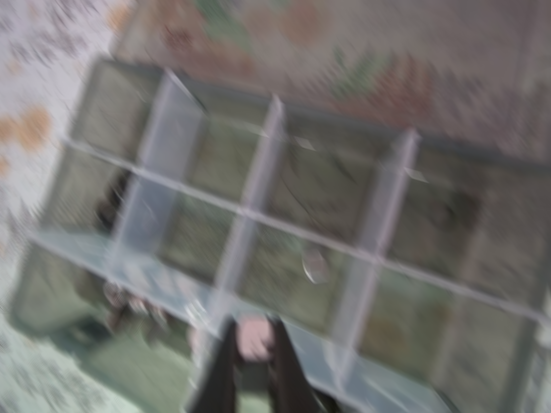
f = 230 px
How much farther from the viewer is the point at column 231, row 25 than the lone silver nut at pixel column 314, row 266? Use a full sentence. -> Along the depth axis, the point at column 231, row 25 lies beyond the lone silver nut at pixel column 314, row 266 by 4.9 centimeters.
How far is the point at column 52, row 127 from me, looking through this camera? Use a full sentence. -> The distance from the camera to the point at column 52, row 127 is 22.0 centimeters.
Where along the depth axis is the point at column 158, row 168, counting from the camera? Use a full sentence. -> The range from the camera to the point at column 158, row 168 is 15.4 centimeters.
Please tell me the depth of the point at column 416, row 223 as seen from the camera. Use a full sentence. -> From the viewpoint of this photo, the point at column 416, row 223 is 17.1 centimeters away.
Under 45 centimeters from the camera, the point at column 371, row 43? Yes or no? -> Yes
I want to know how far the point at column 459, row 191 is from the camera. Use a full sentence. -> From the look of it, the point at column 459, row 191 is 17.0 centimeters from the camera.
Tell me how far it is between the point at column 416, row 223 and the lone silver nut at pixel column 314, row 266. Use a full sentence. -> The actual distance between the point at column 416, row 223 and the lone silver nut at pixel column 314, row 266 is close to 8.0 centimeters.
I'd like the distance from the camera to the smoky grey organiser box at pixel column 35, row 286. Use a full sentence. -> Measured from the camera, the smoky grey organiser box at pixel column 35, row 286 is 16.1 centimeters away.
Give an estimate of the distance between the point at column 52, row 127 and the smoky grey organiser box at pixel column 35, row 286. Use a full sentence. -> In the real scene, the point at column 52, row 127 and the smoky grey organiser box at pixel column 35, row 286 are separated by 15.4 centimeters, point to point.
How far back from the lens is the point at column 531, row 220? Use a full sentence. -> The point at column 531, row 220 sits 16.5 centimeters from the camera.
